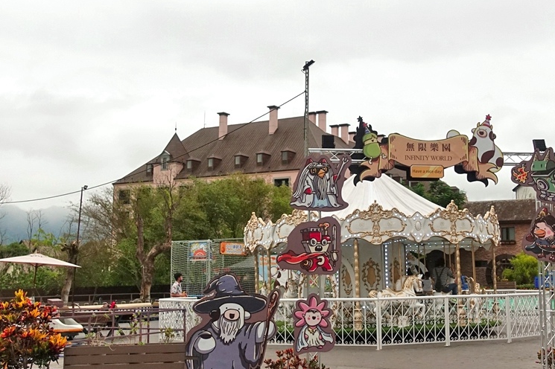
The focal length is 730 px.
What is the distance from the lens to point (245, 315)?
10129 mm

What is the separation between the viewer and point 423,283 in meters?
20.1

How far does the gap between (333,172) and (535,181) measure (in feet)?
12.8

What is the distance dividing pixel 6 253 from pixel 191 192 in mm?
16623

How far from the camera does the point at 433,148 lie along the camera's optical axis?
14711 millimetres

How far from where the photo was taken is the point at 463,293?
62.6ft

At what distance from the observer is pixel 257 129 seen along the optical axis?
64.0 m

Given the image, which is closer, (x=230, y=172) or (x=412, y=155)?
(x=412, y=155)

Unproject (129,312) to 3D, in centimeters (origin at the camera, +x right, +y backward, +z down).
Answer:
(-397, -2001, 346)

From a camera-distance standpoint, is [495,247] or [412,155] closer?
[412,155]

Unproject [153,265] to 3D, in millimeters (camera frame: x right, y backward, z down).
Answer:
(-5744, -34436, 3756)

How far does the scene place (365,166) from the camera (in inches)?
579

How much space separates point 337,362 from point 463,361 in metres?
2.38

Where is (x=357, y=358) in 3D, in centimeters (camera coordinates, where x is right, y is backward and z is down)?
(163, -1467, 350)

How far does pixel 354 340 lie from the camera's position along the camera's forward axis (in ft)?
55.2

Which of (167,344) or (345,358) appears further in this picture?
(345,358)

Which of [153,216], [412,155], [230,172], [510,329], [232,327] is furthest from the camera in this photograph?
[230,172]

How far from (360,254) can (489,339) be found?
4.61 meters

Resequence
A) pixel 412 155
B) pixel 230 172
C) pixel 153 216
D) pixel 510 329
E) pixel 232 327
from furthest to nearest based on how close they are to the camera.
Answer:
pixel 230 172, pixel 153 216, pixel 510 329, pixel 412 155, pixel 232 327

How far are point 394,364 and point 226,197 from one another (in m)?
29.1

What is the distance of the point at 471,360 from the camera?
44.8 ft

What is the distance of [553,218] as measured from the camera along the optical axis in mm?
11373

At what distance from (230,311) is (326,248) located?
1626 mm
